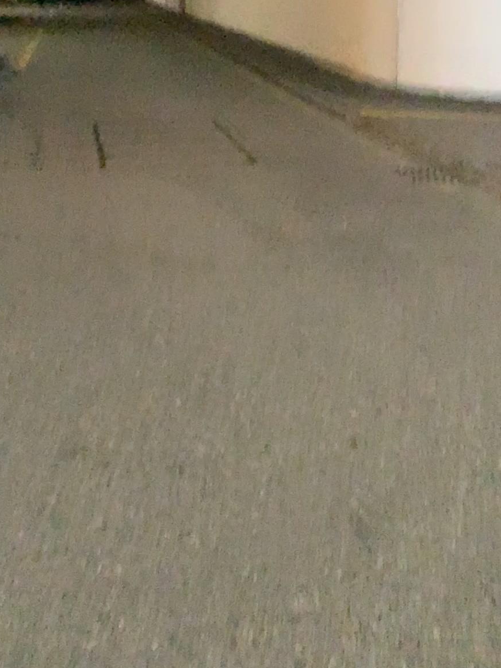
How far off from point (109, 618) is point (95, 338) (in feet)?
5.37

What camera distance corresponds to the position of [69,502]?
99.0 inches

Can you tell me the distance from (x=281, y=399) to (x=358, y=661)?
1226 millimetres

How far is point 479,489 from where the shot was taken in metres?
2.59

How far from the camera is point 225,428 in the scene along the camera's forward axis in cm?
290

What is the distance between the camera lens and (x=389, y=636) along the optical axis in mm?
2042

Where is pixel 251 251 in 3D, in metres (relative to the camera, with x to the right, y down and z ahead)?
(0.00, -0.42, 4.70)

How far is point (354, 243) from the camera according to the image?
15.8 feet

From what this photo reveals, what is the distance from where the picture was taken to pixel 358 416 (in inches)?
118

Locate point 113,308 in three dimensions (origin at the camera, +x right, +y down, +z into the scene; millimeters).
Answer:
(-584, -110, 3904)

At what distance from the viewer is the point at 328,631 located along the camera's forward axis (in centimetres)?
206

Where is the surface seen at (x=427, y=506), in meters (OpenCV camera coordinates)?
(0.47, 0.45, 2.51)

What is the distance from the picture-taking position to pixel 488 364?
3.38 metres

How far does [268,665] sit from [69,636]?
0.43 meters

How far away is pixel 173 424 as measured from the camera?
293 cm
